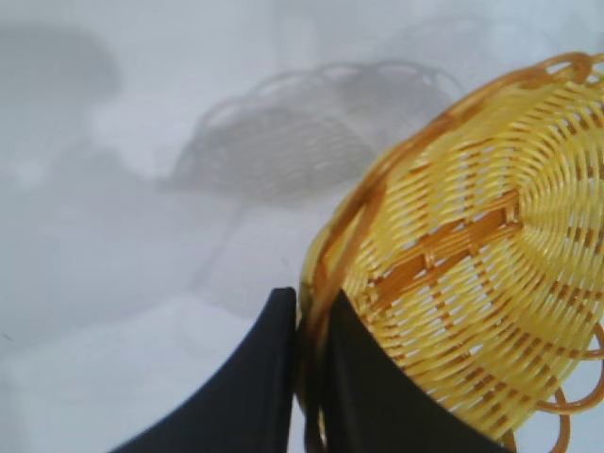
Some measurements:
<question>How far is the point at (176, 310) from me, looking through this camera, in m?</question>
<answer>About 0.243 m.</answer>
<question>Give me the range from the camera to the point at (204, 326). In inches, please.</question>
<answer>About 9.8 in.</answer>
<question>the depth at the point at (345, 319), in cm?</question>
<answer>About 10.3 cm.</answer>
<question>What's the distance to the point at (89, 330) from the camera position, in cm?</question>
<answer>About 23.1 cm.</answer>
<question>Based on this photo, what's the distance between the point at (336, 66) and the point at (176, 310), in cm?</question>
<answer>About 14.7 cm.</answer>
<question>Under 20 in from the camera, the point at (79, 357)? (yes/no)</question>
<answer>Yes.</answer>
